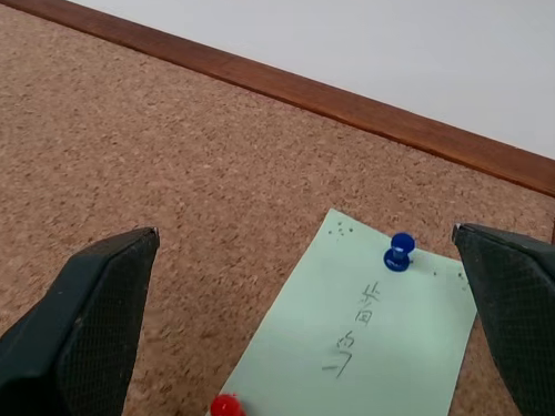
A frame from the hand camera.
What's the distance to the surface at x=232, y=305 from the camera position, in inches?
That's 5.1 inches.
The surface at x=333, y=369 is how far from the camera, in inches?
Its depth is about 4.6 inches.
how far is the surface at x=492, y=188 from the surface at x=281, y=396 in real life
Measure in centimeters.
~11.2 centimeters
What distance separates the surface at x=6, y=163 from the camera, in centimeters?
I'd say 15.8 centimeters.
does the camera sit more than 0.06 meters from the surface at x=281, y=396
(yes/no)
Yes
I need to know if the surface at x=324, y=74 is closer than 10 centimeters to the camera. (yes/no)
No
